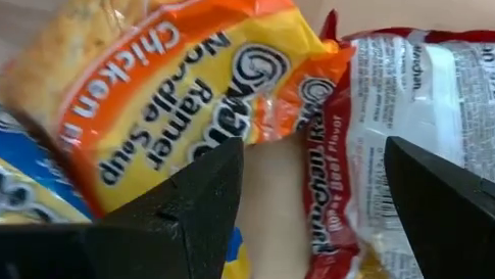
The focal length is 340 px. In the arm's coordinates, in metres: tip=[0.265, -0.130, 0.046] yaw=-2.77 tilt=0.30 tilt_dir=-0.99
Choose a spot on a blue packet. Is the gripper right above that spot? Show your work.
Blue packet: pixel (7, 186)
Going straight down, the gripper lands at: (322, 142)
Offset right in the image ~ -0.099 m
Offset up in the image ~ -0.009 m
Image right, in the arm's axes = (cos(yaw), sin(yaw)) = (cos(-2.77), sin(-2.77)) = (-0.932, -0.363)
Image up, in the arm's axes = (-sin(yaw), cos(yaw)) = (0.363, -0.932)
Move = offset right * image right + offset up * image up = -0.099 * (-0.932, -0.363) + (-0.009) * (0.363, -0.932) = (0.089, 0.044) m
New position = tip + move = (0.265, -0.130) + (0.089, 0.044) = (0.354, -0.086) m
Length of the move = sqrt(0.089**2 + 0.044**2) = 0.099 m
Lined up (within 0.02 m)? 0.099 >= 0.02, so no
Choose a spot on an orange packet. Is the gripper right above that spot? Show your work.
Orange packet: pixel (165, 85)
Going straight down, the gripper lands at: (322, 142)
Offset right in the image ~ -0.051 m
Offset up in the image ~ 0.023 m
Image right, in the arm's axes = (cos(yaw), sin(yaw)) = (cos(-2.77), sin(-2.77)) = (-0.932, -0.363)
Image up, in the arm's axes = (-sin(yaw), cos(yaw)) = (0.363, -0.932)
Move = offset right * image right + offset up * image up = -0.051 * (-0.932, -0.363) + 0.023 * (0.363, -0.932) = (0.056, -0.003) m
New position = tip + move = (0.265, -0.130) + (0.056, -0.003) = (0.321, -0.133) m
Length of the move = sqrt(0.056**2 + (-0.003)**2) = 0.056 m
Lined up (within 0.02 m)? 0.056 >= 0.02, so no
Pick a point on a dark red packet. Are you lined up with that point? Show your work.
Dark red packet: pixel (446, 132)
Going straight down, the gripper lands at: (322, 142)
Offset right in the image ~ 0.047 m
Offset up in the image ~ 0.005 m
Image right, in the arm's axes = (cos(yaw), sin(yaw)) = (cos(-2.77), sin(-2.77)) = (-0.932, -0.363)
Image up, in the arm's axes = (-sin(yaw), cos(yaw)) = (0.363, -0.932)
Move = offset right * image right + offset up * image up = 0.047 * (-0.932, -0.363) + 0.005 * (0.363, -0.932) = (-0.042, -0.022) m
New position = tip + move = (0.265, -0.130) + (-0.042, -0.022) = (0.223, -0.152) m
Length of the move = sqrt((-0.042)**2 + (-0.022)**2) = 0.047 m
Lined up (within 0.02 m)? 0.047 >= 0.02, so no
